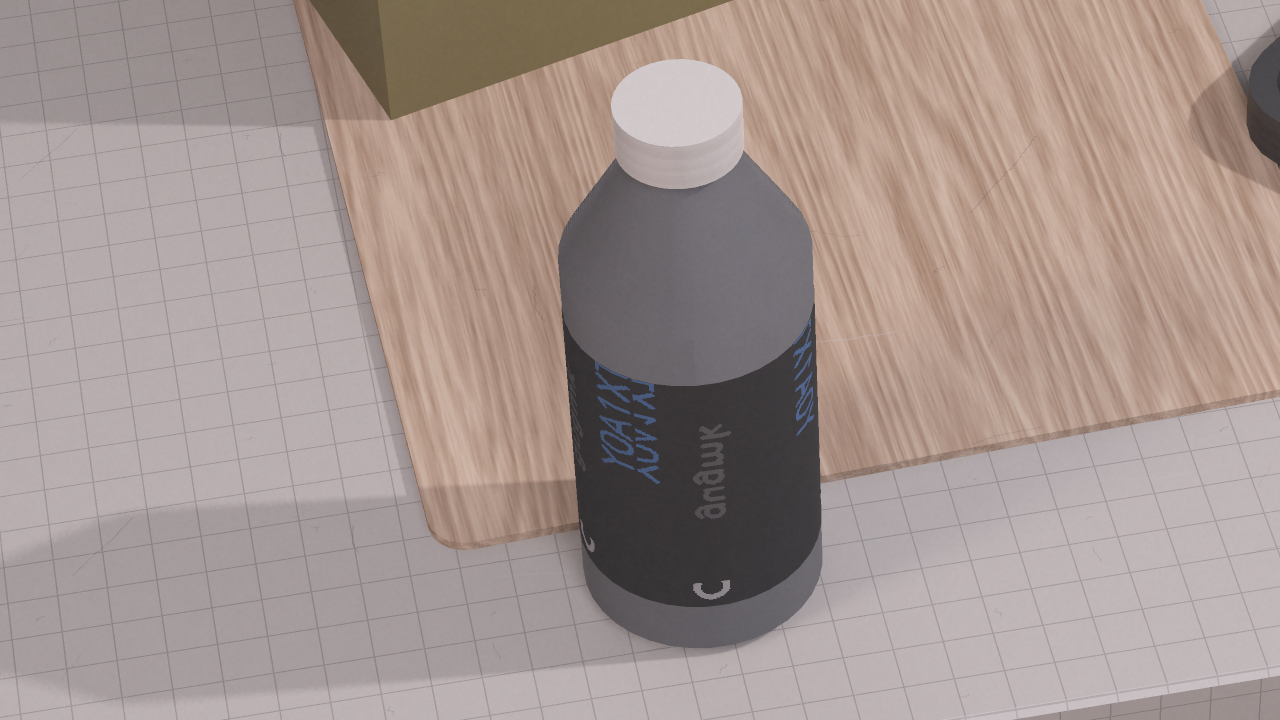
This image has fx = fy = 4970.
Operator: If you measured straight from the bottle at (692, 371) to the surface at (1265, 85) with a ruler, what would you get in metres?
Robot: 0.25 metres
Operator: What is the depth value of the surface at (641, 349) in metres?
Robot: 1.15 metres
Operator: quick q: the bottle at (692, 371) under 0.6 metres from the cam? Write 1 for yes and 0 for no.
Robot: 0
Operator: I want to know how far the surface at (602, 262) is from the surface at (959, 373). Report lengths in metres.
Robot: 0.16 metres
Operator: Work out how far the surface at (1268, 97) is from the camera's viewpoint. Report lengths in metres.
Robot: 1.33 metres
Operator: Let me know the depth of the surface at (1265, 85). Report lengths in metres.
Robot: 1.33 metres
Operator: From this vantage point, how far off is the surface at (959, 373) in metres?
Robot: 1.28 metres
